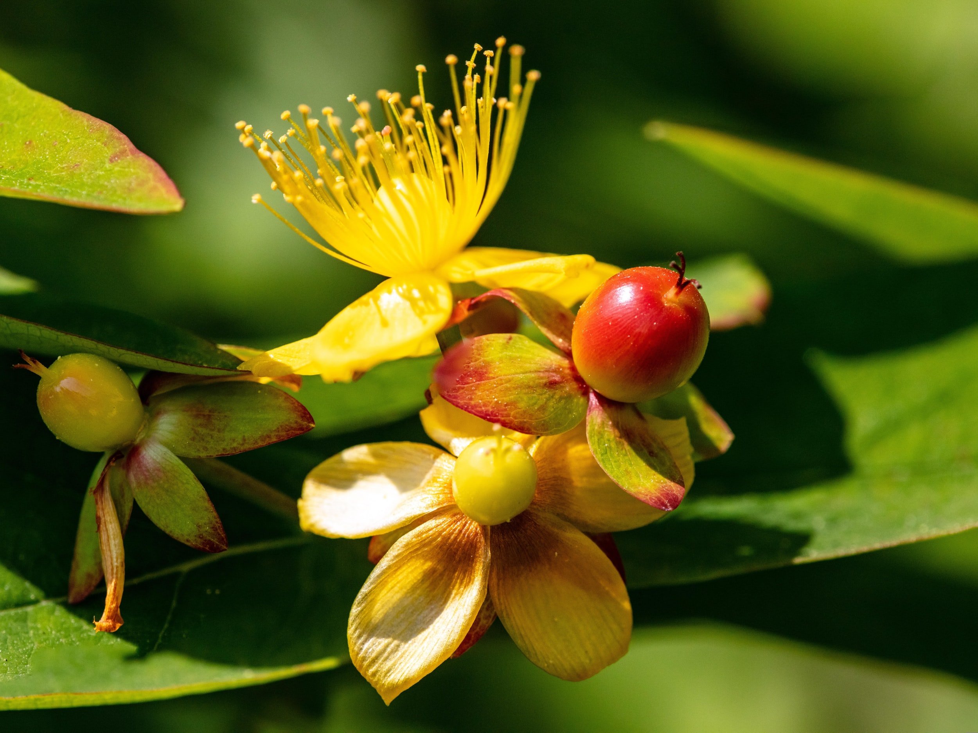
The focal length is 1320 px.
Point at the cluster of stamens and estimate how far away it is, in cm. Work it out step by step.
Pixel: (401, 167)
Endpoints: (272, 211), (524, 117)
Apparent size = √((524 − 272)² + (211 − 117)²) = 269 px
Actual size ≈ 2.0 cm
Distance = focal length × actual size ÷ apparent size = 1320 × 2.0 ÷ 269 = 9.8 cm
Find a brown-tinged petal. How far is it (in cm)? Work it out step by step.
Pixel: (419, 603)
Endpoints: (371, 683), (470, 521)
Apparent size = √((470 − 371)² + (683 − 521)²) = 190 px
Actual size ≈ 1.2 cm
Distance = focal length × actual size ÷ apparent size = 1320 × 1.2 ÷ 190 = 8.3 cm
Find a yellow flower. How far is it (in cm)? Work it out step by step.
Pixel: (481, 551)
Endpoints: (302, 525), (654, 519)
Apparent size = √((654 − 302)² + (525 − 519)²) = 352 px
Actual size ≈ 2.3 cm
Distance = focal length × actual size ÷ apparent size = 1320 × 2.3 ÷ 352 = 8.6 cm
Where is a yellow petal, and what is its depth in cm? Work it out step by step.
Pixel: (368, 331)
Endpoints: (243, 368), (450, 296)
Apparent size = √((450 − 243)² + (368 − 296)²) = 219 px
Actual size ≈ 1.5 cm
Distance = focal length × actual size ÷ apparent size = 1320 × 1.5 ÷ 219 = 9.0 cm
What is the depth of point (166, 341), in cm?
8.9
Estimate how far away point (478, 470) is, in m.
0.08
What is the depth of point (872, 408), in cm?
11.3
